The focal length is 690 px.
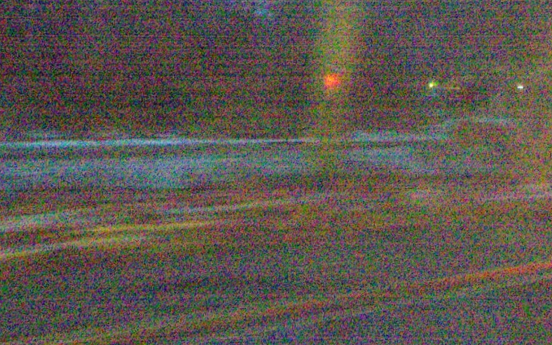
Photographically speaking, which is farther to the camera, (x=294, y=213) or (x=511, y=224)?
(x=511, y=224)

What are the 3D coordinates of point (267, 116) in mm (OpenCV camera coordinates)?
(-106, -686, 8753)

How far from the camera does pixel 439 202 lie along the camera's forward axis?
7765 millimetres

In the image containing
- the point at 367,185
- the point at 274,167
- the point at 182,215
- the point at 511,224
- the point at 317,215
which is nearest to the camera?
the point at 182,215

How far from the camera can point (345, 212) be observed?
23.9 ft

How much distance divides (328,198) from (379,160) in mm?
1932

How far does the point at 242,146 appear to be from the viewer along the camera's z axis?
8092 millimetres

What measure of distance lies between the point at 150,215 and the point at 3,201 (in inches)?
62.4

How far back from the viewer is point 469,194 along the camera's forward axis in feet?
27.1

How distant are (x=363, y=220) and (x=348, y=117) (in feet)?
7.31

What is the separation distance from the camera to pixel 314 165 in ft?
28.0

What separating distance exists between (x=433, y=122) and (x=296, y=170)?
324 cm

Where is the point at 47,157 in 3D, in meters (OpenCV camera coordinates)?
(-2.65, -0.18, 8.23)

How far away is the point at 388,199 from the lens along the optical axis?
309 inches

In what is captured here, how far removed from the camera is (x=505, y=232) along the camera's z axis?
23.2 feet

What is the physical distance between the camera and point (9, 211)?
6.54m

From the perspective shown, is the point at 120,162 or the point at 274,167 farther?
the point at 274,167

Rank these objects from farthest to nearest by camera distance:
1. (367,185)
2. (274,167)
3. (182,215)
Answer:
(274,167) → (367,185) → (182,215)

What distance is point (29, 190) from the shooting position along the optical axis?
781cm

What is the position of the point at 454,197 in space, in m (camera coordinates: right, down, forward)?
(2.09, 0.28, 8.04)

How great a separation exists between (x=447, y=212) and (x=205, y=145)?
286 centimetres

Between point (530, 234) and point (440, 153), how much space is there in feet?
8.07

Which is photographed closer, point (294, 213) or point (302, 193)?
point (294, 213)
